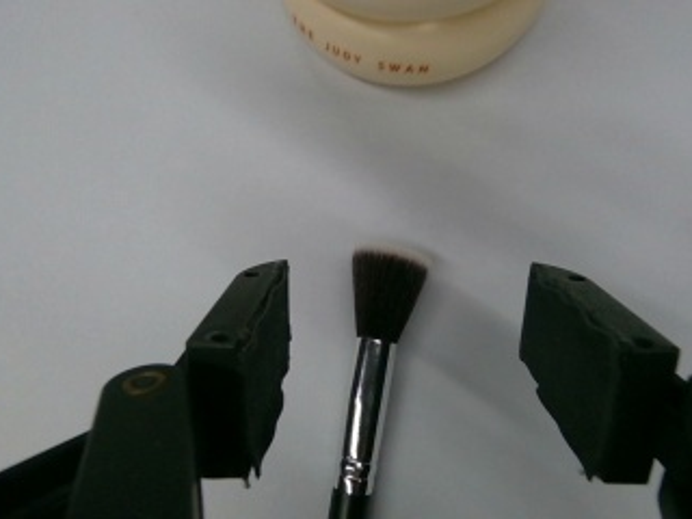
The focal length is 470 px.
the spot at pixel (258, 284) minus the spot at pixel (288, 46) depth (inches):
-3.9
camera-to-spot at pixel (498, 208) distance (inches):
6.3
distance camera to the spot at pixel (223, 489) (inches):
5.9
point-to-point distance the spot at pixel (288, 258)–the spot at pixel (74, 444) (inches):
4.2
